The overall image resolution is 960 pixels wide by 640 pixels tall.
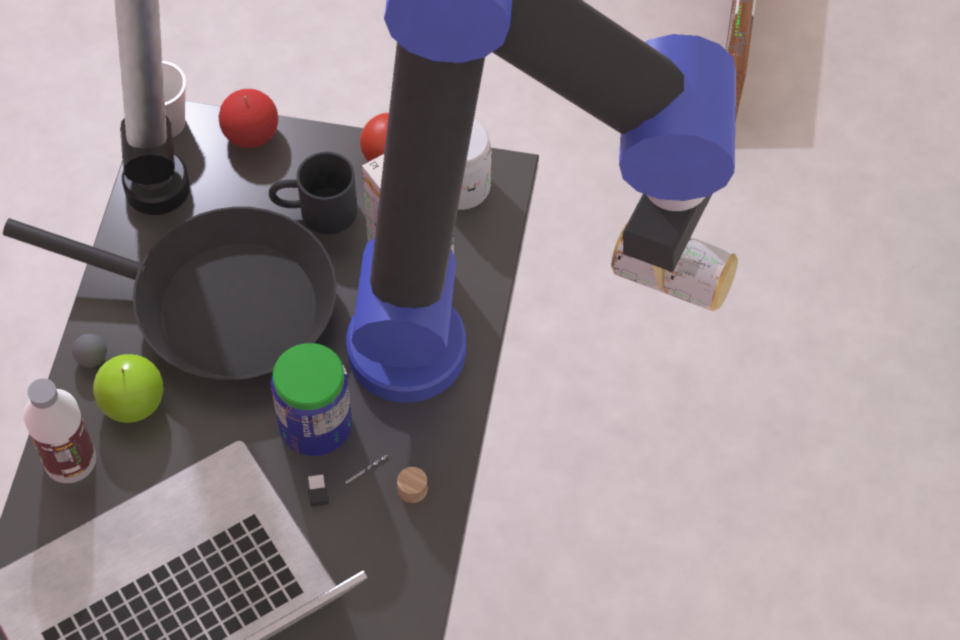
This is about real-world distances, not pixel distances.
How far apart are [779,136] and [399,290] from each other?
1645 mm

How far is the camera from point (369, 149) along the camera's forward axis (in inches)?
88.75

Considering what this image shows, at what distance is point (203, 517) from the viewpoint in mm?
2042

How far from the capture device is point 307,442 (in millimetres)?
2060

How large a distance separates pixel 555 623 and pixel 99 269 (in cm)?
108.4

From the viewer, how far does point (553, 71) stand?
63.64 inches

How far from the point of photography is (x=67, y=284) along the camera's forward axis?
3.260m

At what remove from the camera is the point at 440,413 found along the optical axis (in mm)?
2125

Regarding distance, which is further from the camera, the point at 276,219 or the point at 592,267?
the point at 592,267

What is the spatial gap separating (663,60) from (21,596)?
36.13 inches

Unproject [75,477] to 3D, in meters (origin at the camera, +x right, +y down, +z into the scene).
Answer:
(-0.458, 0.178, 2.066)

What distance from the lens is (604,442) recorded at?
3.113 meters

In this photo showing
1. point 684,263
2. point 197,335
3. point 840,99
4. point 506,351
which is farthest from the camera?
point 840,99

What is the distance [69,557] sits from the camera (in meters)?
2.015

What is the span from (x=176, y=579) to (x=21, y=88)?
1.734 m

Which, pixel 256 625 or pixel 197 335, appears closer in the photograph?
pixel 256 625

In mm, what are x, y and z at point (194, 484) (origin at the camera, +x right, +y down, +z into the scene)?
(-323, 186, 2062)

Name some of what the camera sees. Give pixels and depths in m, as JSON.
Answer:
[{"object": "jar", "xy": [311, 399], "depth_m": 1.991}, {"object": "bottle", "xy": [58, 432], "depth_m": 1.974}]
